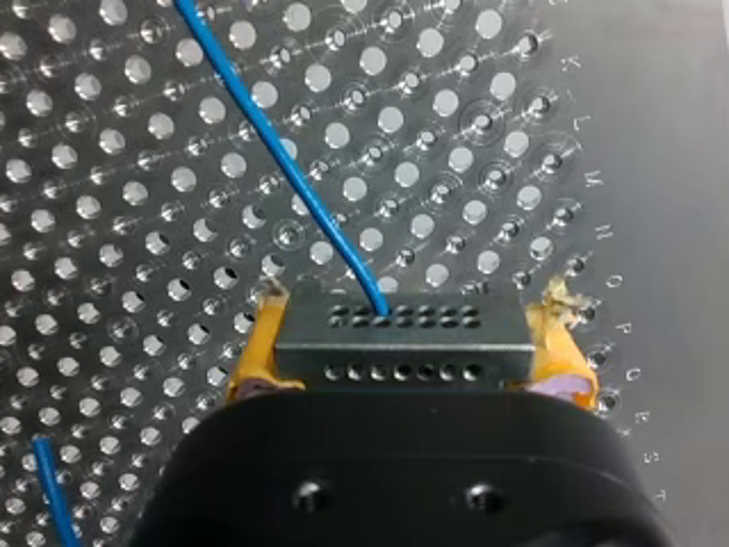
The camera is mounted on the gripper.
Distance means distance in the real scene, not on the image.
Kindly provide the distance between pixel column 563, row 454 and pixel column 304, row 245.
19.4 cm
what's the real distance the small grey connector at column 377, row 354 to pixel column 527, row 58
15.3 cm
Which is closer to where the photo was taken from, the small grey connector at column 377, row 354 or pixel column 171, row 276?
the small grey connector at column 377, row 354
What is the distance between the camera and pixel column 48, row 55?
25.0 cm
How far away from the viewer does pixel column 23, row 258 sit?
28.0 cm
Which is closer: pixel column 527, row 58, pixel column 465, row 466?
pixel column 465, row 466
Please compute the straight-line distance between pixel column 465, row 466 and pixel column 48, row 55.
23.4 cm
